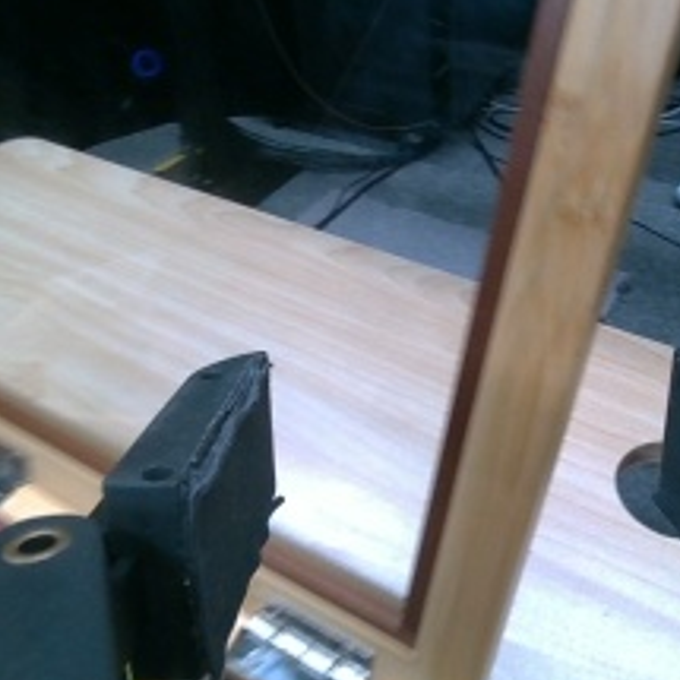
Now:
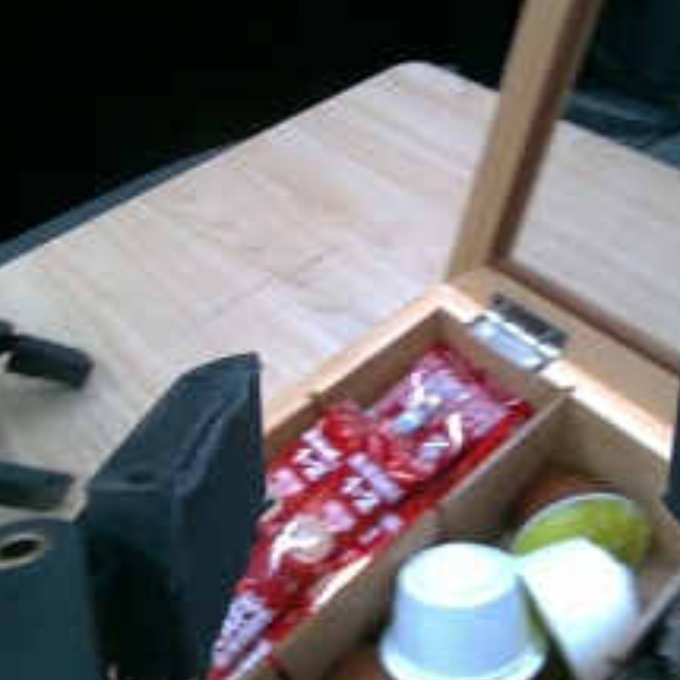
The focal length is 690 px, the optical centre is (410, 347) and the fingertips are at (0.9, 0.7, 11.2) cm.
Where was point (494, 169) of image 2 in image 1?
out of view
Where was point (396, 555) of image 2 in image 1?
out of view
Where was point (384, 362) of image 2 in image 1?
out of view
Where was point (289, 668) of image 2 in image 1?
out of view
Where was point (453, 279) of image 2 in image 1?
out of view
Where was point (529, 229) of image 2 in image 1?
[16, 327]
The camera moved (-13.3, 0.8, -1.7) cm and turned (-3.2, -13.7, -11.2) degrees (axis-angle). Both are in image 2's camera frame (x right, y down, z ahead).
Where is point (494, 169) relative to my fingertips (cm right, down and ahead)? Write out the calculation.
In image 1: out of view, so can't triangulate
Depth ≈ 27.4 cm
Right of the camera = (x - centre x) · depth / focal length = (494 - 410) · 27.4 / 690 = 3.3 cm
Down from the camera = (y - centre y) · depth / focal length = (169 - 347) · 27.4 / 690 = -7.1 cm
Offset = (right, down, depth) - fingertips = (3.3, -7.1, 27.4) - (0.9, 0.7, 11.2) = (2.4, -7.8, 16.2) cm
Would closing now pinch that exact spot? no
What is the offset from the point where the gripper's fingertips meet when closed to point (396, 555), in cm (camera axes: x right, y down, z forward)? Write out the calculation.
In image 1: out of view, so can't triangulate
Depth ≈ 22.5 cm
Right of the camera = (x - centre x) · depth / focal length = (396 - 410) · 22.5 / 690 = -0.5 cm
Down from the camera = (y - centre y) · depth / focal length = (555 - 347) · 22.5 / 690 = 6.8 cm
Offset = (right, down, depth) - fingertips = (-0.5, 6.8, 22.5) - (0.9, 0.7, 11.2) = (-1.4, 6.1, 11.3) cm
Would closing now pinch that exact spot? no
